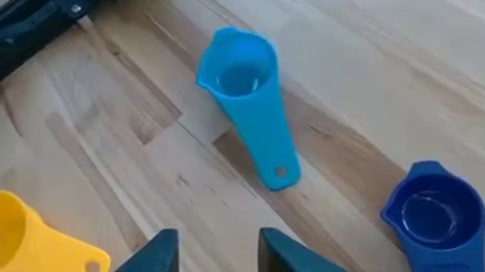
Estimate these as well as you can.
**Assuming the blue cup at column 237, row 70 does not move, does the gripper need to slide leftward to line up with it? Return a boolean.**
false

**Would going 100 mm forward leave the gripper's fingertips short of the blue cup at column 237, row 70? Return a boolean.**
true

